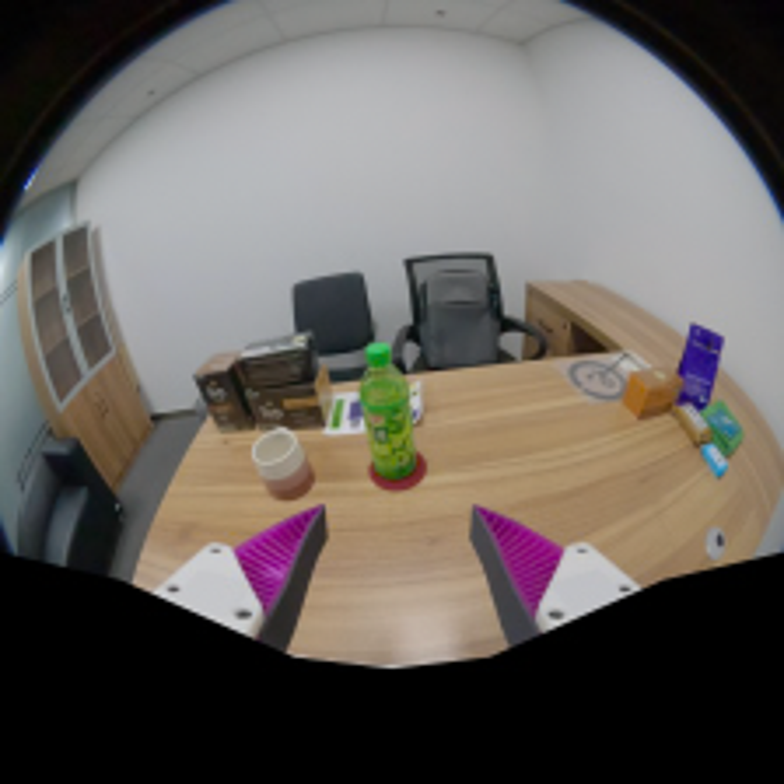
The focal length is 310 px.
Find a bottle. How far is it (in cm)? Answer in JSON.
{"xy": [386, 393], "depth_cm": 37.3}
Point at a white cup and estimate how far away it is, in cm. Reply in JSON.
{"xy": [288, 477], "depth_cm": 40.9}
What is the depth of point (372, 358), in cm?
36.1
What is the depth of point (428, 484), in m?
0.429
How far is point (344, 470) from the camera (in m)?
0.473
